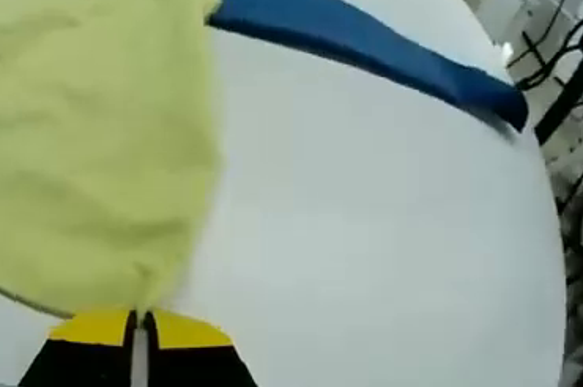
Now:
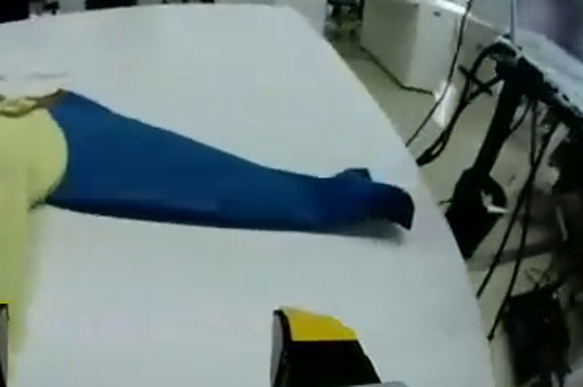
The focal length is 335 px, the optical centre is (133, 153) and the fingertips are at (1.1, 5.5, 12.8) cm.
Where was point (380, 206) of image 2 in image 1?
[503, 103]
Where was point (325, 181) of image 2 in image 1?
[462, 68]
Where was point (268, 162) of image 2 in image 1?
[409, 37]
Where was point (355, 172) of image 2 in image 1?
[479, 70]
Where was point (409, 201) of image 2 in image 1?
[526, 107]
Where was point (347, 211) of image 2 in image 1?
[479, 98]
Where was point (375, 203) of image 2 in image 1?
[500, 100]
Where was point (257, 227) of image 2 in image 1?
[413, 88]
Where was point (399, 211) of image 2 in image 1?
[517, 112]
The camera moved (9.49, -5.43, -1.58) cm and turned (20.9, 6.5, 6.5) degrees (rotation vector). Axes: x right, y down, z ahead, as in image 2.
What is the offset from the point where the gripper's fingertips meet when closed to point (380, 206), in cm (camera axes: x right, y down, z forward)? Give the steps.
In image 1: (503, 103)
Lens distortion: too large to triangulate
Estimated depth ≈ 20.3 cm
Right of the camera ≈ 19.0 cm
Down from the camera ≈ 4.1 cm
From the fingertips = (right, down, depth) − fingertips = (19.0, 4.1, 20.3) − (1.1, 5.5, 12.8) = (17.9, -1.4, 7.5) cm
If I closed now, would that point be between the fingertips? no
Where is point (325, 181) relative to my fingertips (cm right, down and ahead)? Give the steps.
In image 1: (462, 68)
Lens distortion: too large to triangulate
Estimated depth ≈ 24.6 cm
Right of the camera ≈ 16.1 cm
Down from the camera ≈ 2.4 cm
From the fingertips = (right, down, depth) − fingertips = (16.1, 2.4, 24.6) − (1.1, 5.5, 12.8) = (15.0, -3.1, 11.8) cm
If I closed now, would that point be between the fingertips? no
